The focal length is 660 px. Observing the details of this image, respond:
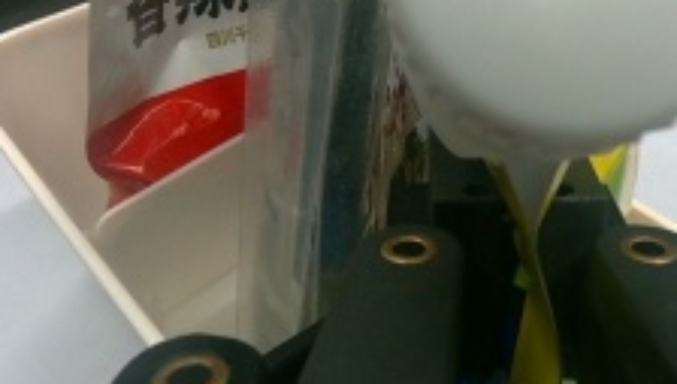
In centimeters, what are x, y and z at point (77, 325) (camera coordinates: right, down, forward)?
(-9.7, 5.0, 27.0)

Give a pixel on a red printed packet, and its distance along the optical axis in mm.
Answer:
(164,13), 225 mm

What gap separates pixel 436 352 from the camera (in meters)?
0.062

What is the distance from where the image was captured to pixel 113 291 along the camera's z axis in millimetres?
168

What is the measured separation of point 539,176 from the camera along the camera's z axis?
80 millimetres

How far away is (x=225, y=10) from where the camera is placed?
9.72 inches

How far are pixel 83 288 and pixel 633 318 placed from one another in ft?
0.840

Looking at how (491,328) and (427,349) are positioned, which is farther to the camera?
(491,328)

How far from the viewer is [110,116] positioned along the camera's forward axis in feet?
0.690

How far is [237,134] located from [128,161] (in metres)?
0.039

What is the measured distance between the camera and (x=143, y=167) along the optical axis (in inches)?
8.58

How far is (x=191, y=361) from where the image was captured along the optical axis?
66mm

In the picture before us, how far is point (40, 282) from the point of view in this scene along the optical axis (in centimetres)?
28.8

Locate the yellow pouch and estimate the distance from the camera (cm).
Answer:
(542,337), 8.4 cm

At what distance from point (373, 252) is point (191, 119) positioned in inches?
6.50

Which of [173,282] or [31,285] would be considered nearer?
[173,282]

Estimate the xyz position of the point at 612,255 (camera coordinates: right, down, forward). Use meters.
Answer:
(0.032, 0.007, 0.072)

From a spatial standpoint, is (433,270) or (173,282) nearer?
(433,270)

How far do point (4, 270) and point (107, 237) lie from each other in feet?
0.353
